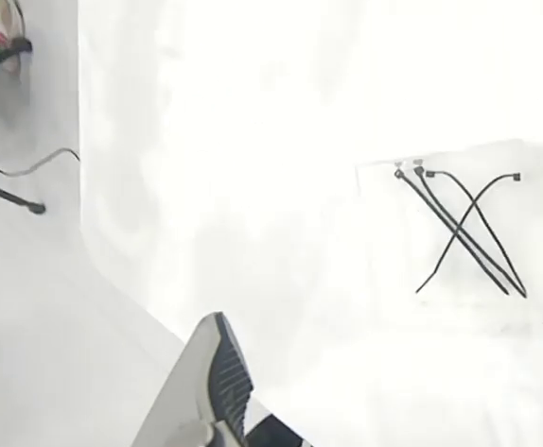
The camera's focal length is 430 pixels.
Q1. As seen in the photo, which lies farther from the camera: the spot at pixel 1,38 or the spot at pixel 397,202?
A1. It's the spot at pixel 1,38.

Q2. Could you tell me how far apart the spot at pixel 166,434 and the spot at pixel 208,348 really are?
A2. They're about 0.022 m apart.

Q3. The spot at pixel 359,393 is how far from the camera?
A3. About 0.295 m.

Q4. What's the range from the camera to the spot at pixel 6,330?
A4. The camera is 3.137 m from the spot at pixel 6,330.

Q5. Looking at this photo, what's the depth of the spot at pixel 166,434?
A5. I'd say 0.093 m.

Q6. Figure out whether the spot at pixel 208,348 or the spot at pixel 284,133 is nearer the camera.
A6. The closer one is the spot at pixel 208,348.

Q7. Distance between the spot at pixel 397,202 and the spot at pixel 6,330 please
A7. Approximately 3.323 m.

